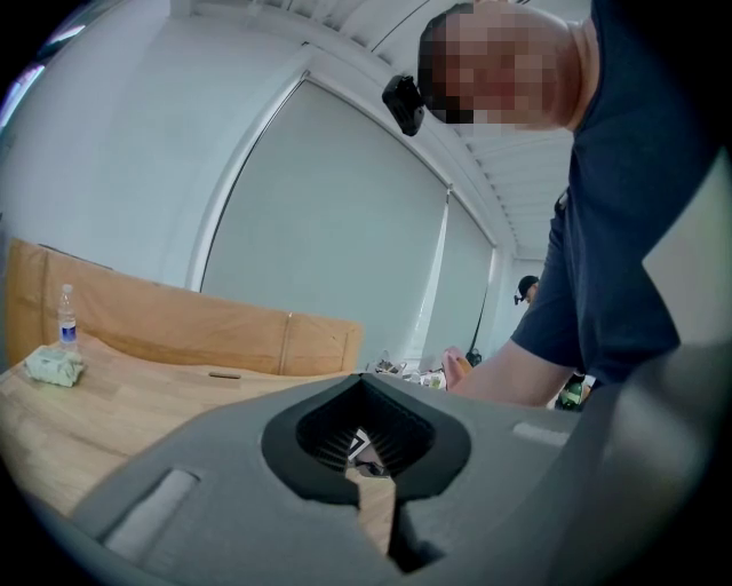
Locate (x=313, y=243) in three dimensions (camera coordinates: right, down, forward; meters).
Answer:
(-0.311, -0.294, 1.006)

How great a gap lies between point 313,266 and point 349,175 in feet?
2.315

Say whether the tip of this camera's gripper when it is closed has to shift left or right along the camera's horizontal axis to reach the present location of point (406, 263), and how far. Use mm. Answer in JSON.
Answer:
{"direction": "right", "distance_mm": 367}

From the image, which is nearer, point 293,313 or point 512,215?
point 293,313

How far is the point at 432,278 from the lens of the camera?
70.11 inches

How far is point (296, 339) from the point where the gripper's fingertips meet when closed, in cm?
73.0

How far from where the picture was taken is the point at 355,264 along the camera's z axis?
1207 mm

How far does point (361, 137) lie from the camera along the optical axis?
3.631 ft

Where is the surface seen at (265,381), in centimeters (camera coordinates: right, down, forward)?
(-38.4, 35.1, 57.0)

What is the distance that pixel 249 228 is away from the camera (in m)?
0.778

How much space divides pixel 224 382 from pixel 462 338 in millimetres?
2808

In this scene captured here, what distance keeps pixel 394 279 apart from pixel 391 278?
29mm

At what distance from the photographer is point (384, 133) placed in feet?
4.042

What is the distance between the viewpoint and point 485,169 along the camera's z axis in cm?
174.0

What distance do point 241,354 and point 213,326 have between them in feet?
0.530

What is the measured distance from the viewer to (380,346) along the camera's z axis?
1438 millimetres

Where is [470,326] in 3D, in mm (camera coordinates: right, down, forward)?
(1728, 581, 2536)

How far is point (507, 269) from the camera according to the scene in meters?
2.848

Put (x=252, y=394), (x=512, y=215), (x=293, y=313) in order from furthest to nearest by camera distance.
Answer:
1. (x=512, y=215)
2. (x=293, y=313)
3. (x=252, y=394)

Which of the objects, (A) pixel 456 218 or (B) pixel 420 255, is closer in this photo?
(B) pixel 420 255

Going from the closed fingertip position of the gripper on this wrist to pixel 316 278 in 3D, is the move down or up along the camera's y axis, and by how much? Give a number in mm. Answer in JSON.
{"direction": "up", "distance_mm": 132}

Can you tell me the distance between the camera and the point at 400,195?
1403 millimetres

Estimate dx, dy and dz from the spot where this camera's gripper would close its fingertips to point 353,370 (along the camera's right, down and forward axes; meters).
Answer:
(-0.071, 0.401, 0.828)

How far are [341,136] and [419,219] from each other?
3.276 feet

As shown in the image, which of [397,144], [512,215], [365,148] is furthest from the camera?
[512,215]

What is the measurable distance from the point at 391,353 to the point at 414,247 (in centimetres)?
100.9

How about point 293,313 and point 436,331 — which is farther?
point 436,331
